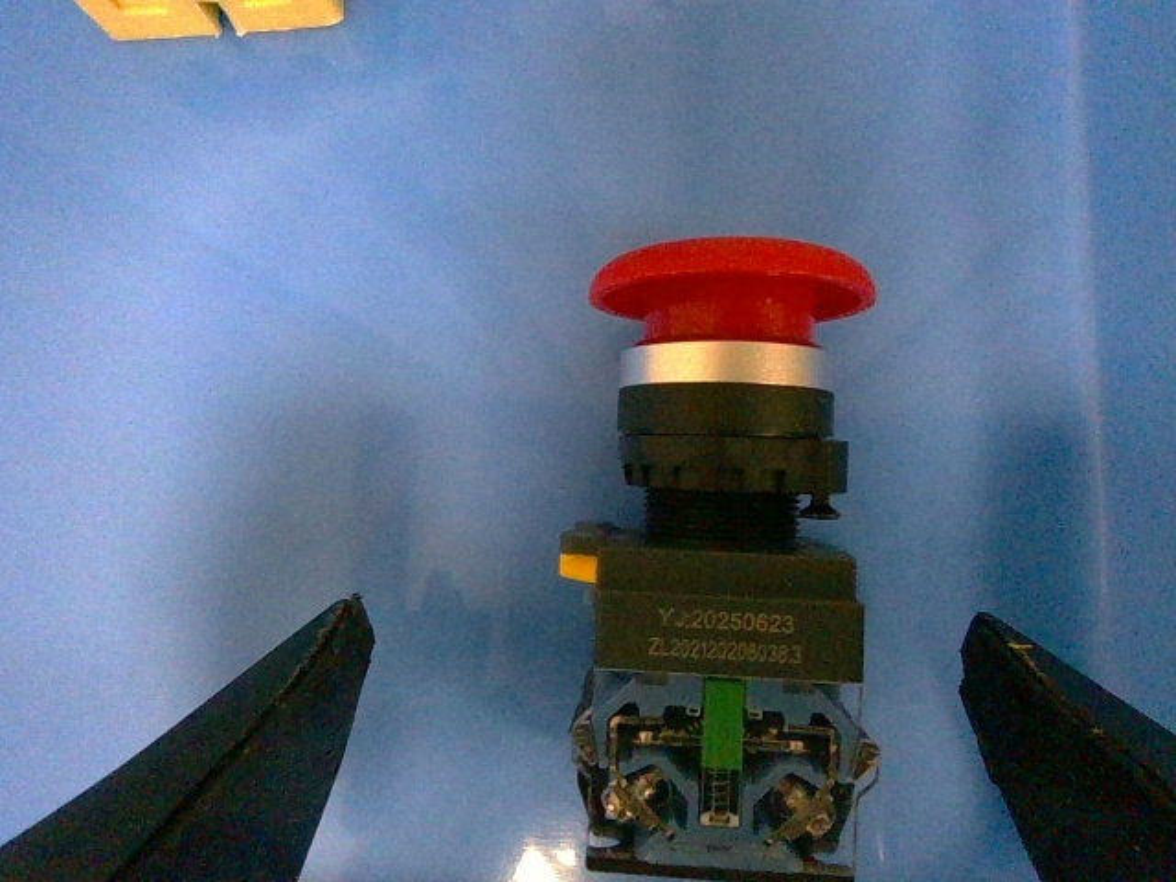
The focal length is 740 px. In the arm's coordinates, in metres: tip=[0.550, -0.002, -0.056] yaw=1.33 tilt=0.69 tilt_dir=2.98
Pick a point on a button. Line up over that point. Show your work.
Button: at (732, 460)
Going straight down, the gripper lands at: (652, 606)
Offset right in the picture ≈ 0.009 m
Offset up in the picture ≈ 0.018 m
Picture right, in the arm's axes = (cos(yaw), sin(yaw)) = (cos(1.33), sin(1.33)) = (0.238, 0.971)
Picture up, in the arm's axes = (-sin(yaw), cos(yaw)) = (-0.971, 0.238)
Move = offset right · picture right + offset up · picture up = 0.009 · (0.238, 0.971) + 0.018 · (-0.971, 0.238) = (-0.015, 0.013) m
New position = tip + move = (0.550, -0.002) + (-0.015, 0.013) = (0.535, 0.011) m
Distance to move = √((-0.015)² + 0.013²) = 0.01985 m
Lined up already (within 0.02 m)? 0.01985 < 0.02, so yes
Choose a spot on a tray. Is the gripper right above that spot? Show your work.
Tray: at (278, 366)
Going straight down, the gripper lands at: (652, 606)
Offset right in the picture ≈ -0.063 m
Offset up in the picture ≈ 0.038 m
Picture right, in the arm's axes = (cos(yaw), sin(yaw)) = (cos(1.33), sin(1.33)) = (0.238, 0.971)
Picture up, in the arm's axes = (-sin(yaw), cos(yaw)) = (-0.971, 0.238)
Move = offset right · picture right + offset up · picture up = -0.063 · (0.238, 0.971) + 0.038 · (-0.971, 0.238) = (-0.052, -0.052) m
New position = tip + move = (0.550, -0.002) + (-0.052, -0.052) = (0.498, -0.054) m
Distance to move = √((-0.052)² + (-0.052)²) = 0.074 m
Lined up (within 0.02 m)? 0.074 ≥ 0.02, so no
